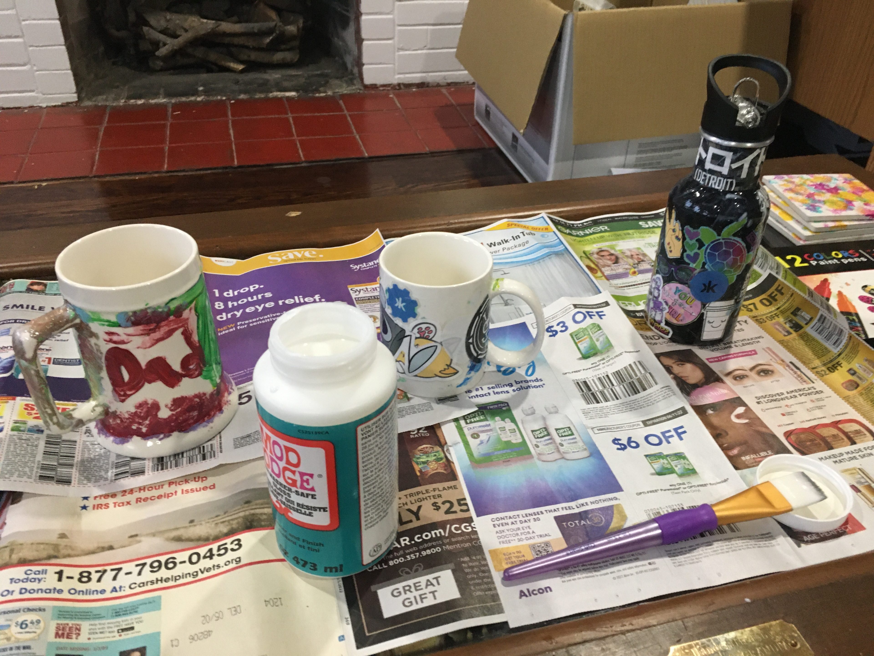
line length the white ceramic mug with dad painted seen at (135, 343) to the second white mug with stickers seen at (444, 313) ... 198 millimeters
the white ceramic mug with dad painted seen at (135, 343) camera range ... 557 millimeters
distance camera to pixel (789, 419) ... 641 millimeters
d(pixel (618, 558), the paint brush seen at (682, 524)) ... 43 millimeters
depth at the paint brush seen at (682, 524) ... 545 millimeters
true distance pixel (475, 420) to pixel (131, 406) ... 230 millimeters
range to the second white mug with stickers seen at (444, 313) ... 609 millimeters
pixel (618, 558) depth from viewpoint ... 543 millimeters
